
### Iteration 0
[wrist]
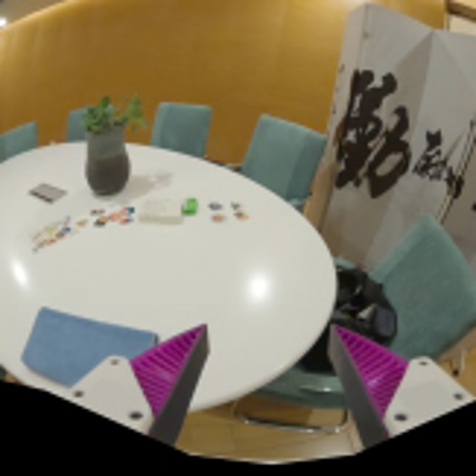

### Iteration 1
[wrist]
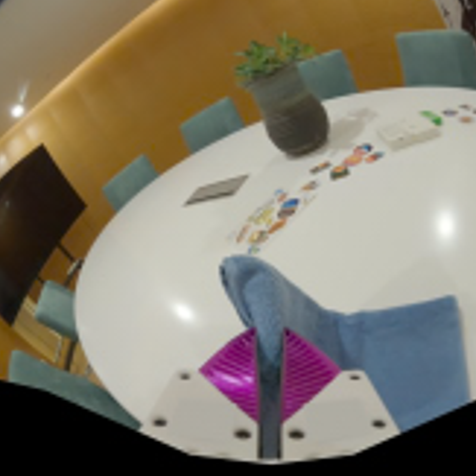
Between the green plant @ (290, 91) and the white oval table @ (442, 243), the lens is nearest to the white oval table.
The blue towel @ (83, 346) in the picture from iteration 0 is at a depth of 44.2 cm.
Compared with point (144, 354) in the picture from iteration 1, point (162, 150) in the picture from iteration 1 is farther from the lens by 252.3 cm.
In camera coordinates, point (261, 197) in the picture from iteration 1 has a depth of 70.3 cm.
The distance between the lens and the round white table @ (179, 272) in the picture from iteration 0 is 66.9 cm.
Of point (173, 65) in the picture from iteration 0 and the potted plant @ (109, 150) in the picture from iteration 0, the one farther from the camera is point (173, 65) in the picture from iteration 0.
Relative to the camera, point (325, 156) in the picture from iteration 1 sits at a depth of 67.6 cm.
